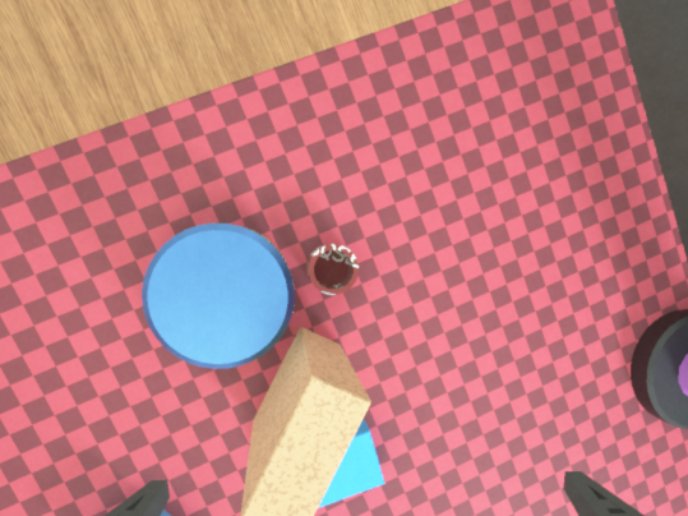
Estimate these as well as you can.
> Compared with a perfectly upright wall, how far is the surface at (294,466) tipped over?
90 degrees
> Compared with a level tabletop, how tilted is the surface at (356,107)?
0 degrees
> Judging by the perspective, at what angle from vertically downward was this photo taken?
8 degrees
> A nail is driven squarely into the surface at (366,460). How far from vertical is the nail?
0 degrees
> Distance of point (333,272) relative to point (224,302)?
7.5 centimeters
